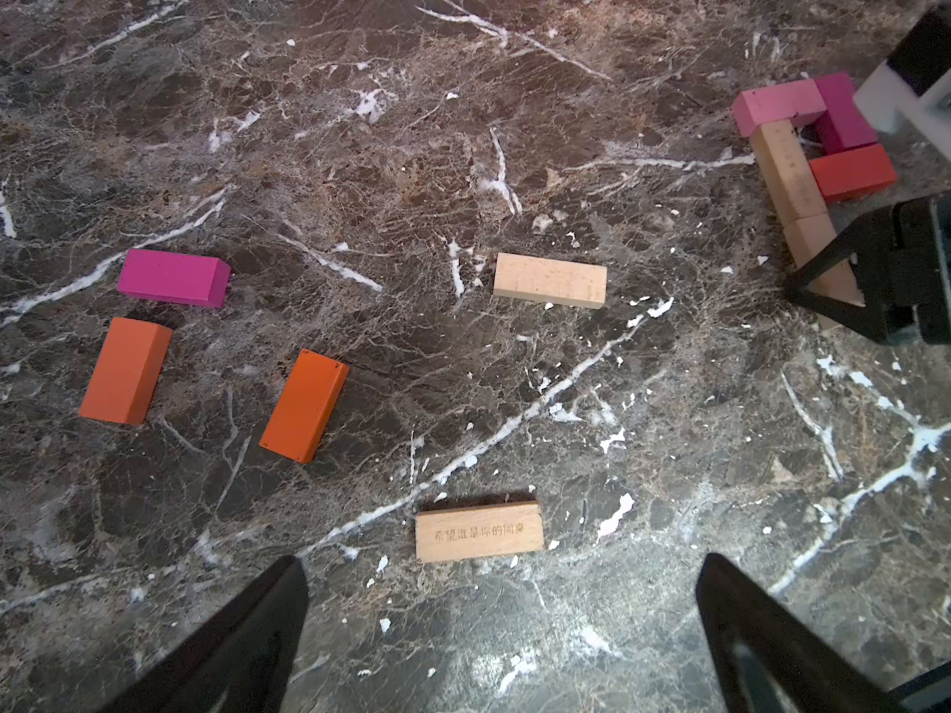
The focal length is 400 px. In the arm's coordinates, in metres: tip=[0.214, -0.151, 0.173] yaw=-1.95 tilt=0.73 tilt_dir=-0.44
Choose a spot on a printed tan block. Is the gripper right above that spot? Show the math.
Printed tan block: at (479, 532)
Spot straight below the gripper: (485, 507)
Offset right in the picture: about -0.003 m
Offset up in the picture: about -0.013 m
Picture right, in the arm's axes = (cos(yaw), sin(yaw)) = (cos(-1.95), sin(-1.95)) = (-0.370, -0.929)
Picture up, in the arm's axes = (-sin(yaw), cos(yaw)) = (0.929, -0.370)
Move = offset right * picture right + offset up * picture up = -0.003 * (-0.370, -0.929) + (-0.013) * (0.929, -0.370) = (-0.011, 0.008) m
Goal = tip + move = (0.214, -0.151) + (-0.011, 0.008) = (0.203, -0.143) m
Distance to move = sqrt((-0.011)^2 + 0.008^2) = 0.014 m
Lined up (within 0.02 m)? 0.014 < 0.02, so yes
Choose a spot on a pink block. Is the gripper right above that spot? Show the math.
Pink block: at (777, 106)
Spot straight below the gripper: (485, 507)
Offset right in the picture: about 0.223 m
Offset up in the picture: about 0.267 m
Picture right, in the arm's axes = (cos(yaw), sin(yaw)) = (cos(-1.95), sin(-1.95)) = (-0.370, -0.929)
Picture up, in the arm's axes = (-sin(yaw), cos(yaw)) = (0.929, -0.370)
Move = offset right * picture right + offset up * picture up = 0.223 * (-0.370, -0.929) + 0.267 * (0.929, -0.370) = (0.166, -0.306) m
Goal = tip + move = (0.214, -0.151) + (0.166, -0.306) = (0.380, -0.457) m
Distance to move = sqrt(0.166^2 + (-0.306)^2) = 0.348 m
Lined up (within 0.02 m)? 0.348 >= 0.02, so no
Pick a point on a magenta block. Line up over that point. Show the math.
Magenta block: at (173, 277)
Spot straight below the gripper: (485, 507)
Offset right in the picture: about -0.203 m
Offset up in the picture: about 0.136 m
Picture right, in the arm's axes = (cos(yaw), sin(yaw)) = (cos(-1.95), sin(-1.95)) = (-0.370, -0.929)
Picture up, in the arm's axes = (-sin(yaw), cos(yaw)) = (0.929, -0.370)
Move = offset right * picture right + offset up * picture up = -0.203 * (-0.370, -0.929) + 0.136 * (0.929, -0.370) = (0.201, 0.138) m
Goal = tip + move = (0.214, -0.151) + (0.201, 0.138) = (0.415, -0.013) m
Distance to move = sqrt(0.201^2 + 0.138^2) = 0.244 m
Lined up to begin with (within 0.02 m)? 0.244 >= 0.02, so no
